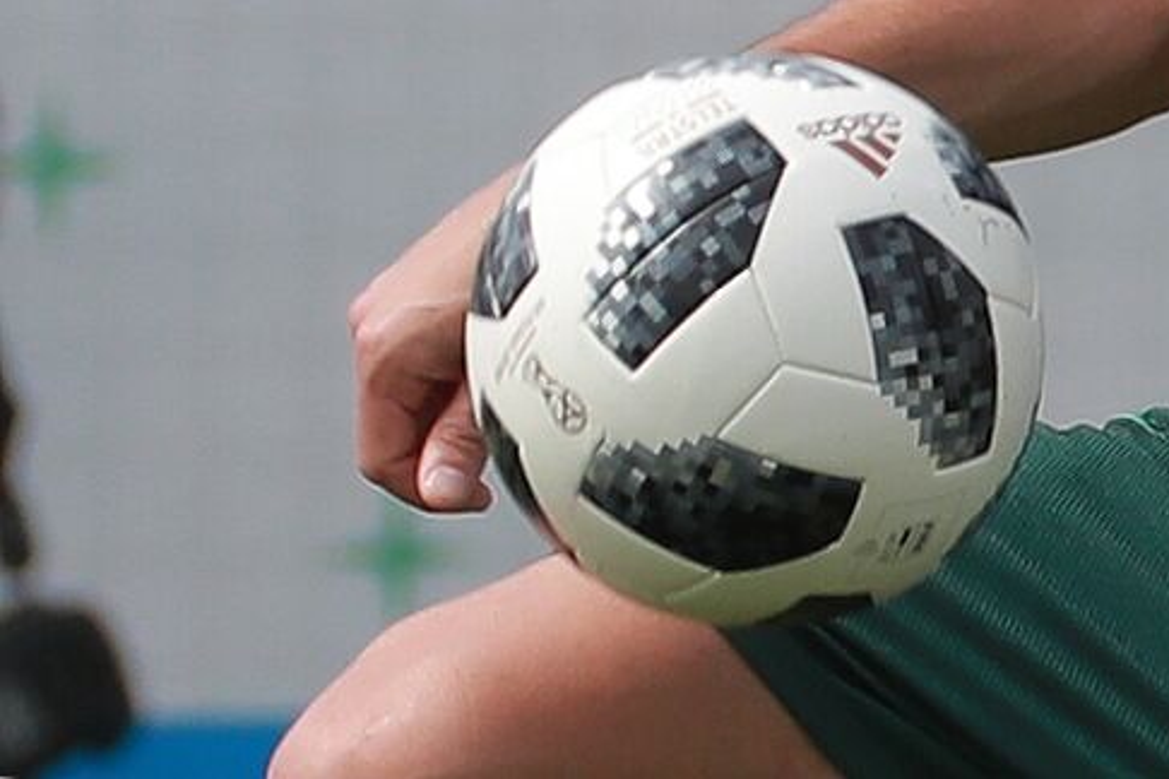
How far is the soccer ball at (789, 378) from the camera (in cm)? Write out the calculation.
Opposite edges: (464, 342), (1046, 342)
Real size ≈ 24.0 cm
Apparent size = 1046 − 464 = 582 px
Focal length ≈ 38990 px
Depth = focal length × real size / apparent size = 38990 × 24.0 / 582 = 1607.8 cm
